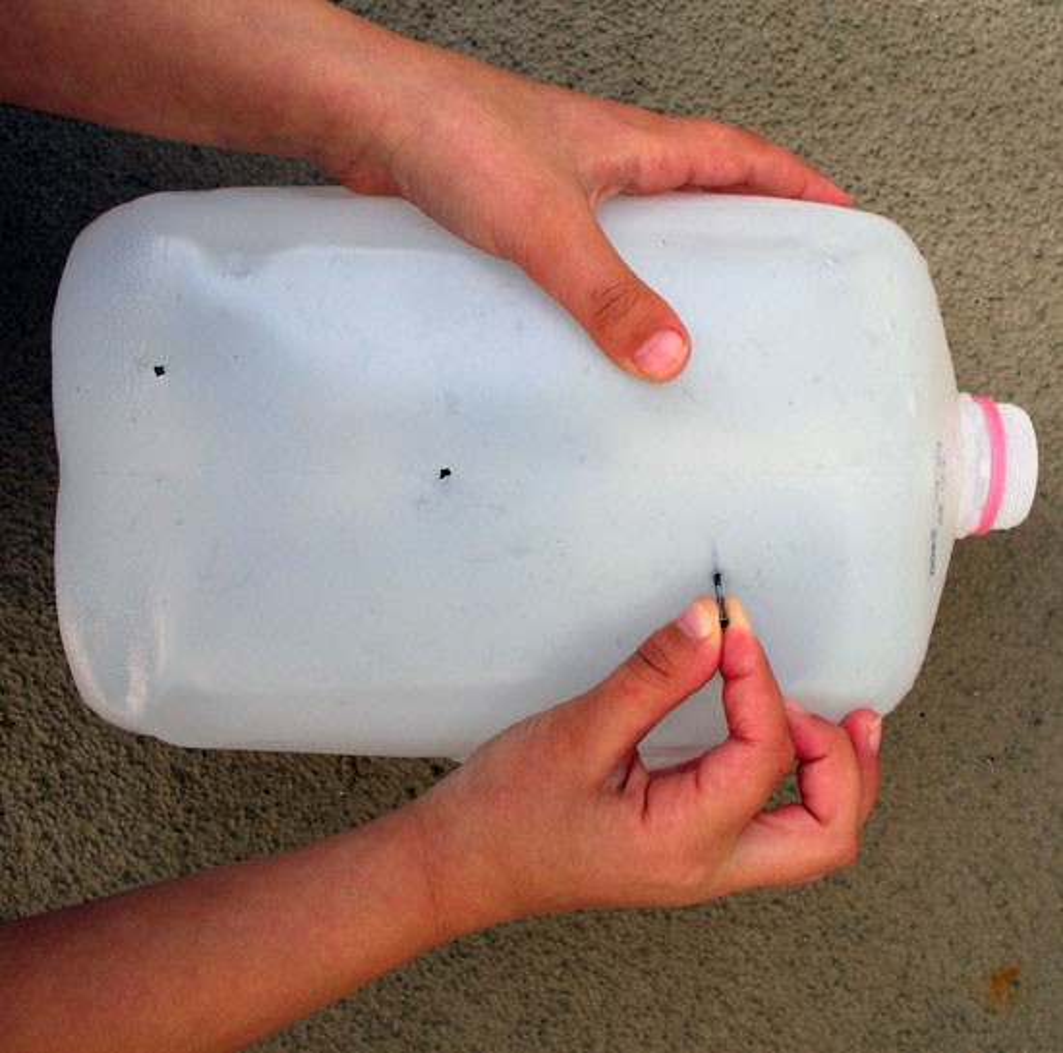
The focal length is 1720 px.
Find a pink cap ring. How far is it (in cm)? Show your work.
Position in the image: (994, 464)
Opposite edges: (988, 532), (992, 400)
Span in the image = √((992 - 988)² + (532 - 400)²) = 132 px
True span ≈ 3.5 cm
Depth = focal length × true span / span in the image = 1720 × 3.5 / 132 = 45.6 cm
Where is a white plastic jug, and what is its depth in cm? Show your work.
Position in the image: (495, 468)
Opposite edges: (62, 483), (1029, 453)
Span in the image = √((1029 - 62)² + (483 - 453)²) = 967 px
True span ≈ 25.6 cm
Depth = focal length × true span / span in the image = 1720 × 25.6 / 967 = 45.5 cm
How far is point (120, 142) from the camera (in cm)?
57.6
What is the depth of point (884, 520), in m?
0.45
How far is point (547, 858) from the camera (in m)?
0.42
